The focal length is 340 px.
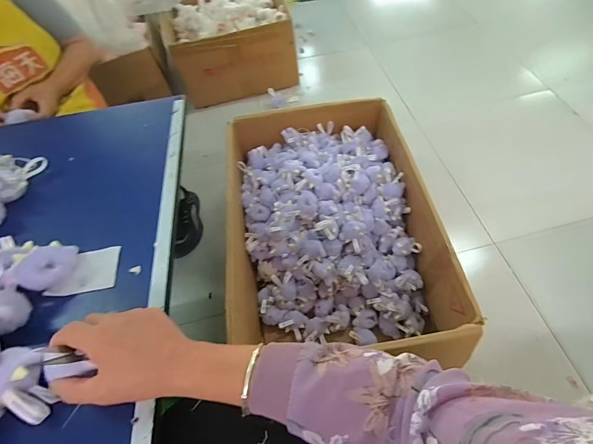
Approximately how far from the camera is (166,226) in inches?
19.52

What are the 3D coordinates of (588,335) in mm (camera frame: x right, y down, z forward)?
(776, 300, 867)

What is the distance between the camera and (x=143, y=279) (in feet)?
1.505

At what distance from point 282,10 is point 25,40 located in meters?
0.865

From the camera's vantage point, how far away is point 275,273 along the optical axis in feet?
3.100

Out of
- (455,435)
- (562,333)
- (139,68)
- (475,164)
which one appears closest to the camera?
(455,435)

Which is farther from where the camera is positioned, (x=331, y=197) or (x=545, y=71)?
(x=545, y=71)

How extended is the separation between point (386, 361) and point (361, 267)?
1.829 feet

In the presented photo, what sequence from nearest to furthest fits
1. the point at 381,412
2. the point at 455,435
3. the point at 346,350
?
the point at 455,435 → the point at 381,412 → the point at 346,350

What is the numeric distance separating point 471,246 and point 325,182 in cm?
51.5

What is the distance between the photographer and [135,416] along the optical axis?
1.209ft

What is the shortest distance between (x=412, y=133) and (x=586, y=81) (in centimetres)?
78.4

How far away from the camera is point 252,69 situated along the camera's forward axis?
143.8cm

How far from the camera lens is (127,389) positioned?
1.128 feet

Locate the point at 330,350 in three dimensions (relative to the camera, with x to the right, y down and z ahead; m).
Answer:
(0.036, 0.129, 0.350)

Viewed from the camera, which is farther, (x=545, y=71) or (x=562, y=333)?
(x=545, y=71)

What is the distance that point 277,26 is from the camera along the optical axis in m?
1.328

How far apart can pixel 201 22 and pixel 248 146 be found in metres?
0.786

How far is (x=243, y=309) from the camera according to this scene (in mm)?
776

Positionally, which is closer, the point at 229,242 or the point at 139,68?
the point at 229,242

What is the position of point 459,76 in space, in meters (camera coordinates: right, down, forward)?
(0.718, -0.639, 1.418)

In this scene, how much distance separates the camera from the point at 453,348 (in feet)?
2.010

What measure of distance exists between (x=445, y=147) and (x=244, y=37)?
2.906ft
